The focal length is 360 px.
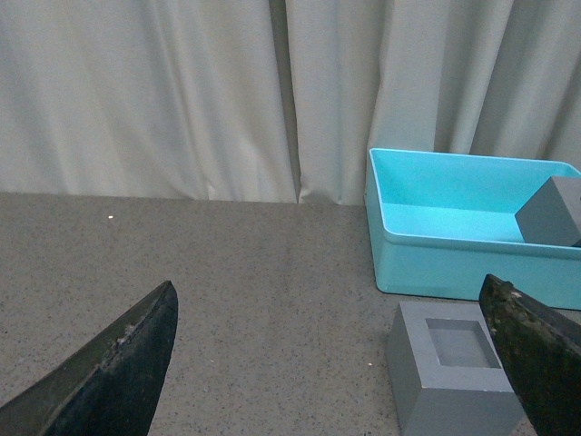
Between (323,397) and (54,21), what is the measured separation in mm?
608

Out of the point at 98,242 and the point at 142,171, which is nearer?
the point at 98,242

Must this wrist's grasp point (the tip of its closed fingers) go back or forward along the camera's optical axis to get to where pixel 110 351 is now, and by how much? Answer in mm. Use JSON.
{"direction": "back", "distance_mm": 31}

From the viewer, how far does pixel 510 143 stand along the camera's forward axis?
0.60m

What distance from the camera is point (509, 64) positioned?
1.780 ft

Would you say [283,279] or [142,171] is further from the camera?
[142,171]

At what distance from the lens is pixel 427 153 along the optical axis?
23.41 inches

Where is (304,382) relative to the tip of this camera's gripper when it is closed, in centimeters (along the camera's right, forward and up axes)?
(0.5, 26.5, -14.3)

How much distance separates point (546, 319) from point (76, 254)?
58.0cm

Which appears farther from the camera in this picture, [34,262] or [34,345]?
[34,262]

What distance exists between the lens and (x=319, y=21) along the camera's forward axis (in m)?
0.48

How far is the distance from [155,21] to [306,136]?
10.63 inches

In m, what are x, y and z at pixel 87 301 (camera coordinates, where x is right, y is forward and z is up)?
(-0.254, 0.451, -0.097)

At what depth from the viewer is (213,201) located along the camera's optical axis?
0.66m

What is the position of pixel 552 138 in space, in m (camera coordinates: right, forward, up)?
(0.450, 0.615, 0.146)

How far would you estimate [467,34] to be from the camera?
51.2 cm

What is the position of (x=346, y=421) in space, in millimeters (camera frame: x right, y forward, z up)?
(53, 336, -185)

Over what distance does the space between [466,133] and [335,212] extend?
0.25 metres

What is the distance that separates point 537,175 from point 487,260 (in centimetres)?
29.3

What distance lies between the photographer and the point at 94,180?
0.65 m

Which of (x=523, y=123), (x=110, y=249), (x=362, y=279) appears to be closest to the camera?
(x=362, y=279)

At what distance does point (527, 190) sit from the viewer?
61.7 cm

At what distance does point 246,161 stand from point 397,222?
276 mm

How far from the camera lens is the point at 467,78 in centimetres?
54.0

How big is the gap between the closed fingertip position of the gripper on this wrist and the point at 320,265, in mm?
421

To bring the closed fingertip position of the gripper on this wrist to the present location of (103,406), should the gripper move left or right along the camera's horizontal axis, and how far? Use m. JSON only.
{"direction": "left", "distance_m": 0.044}

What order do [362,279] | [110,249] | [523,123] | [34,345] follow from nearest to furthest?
1. [34,345]
2. [362,279]
3. [110,249]
4. [523,123]
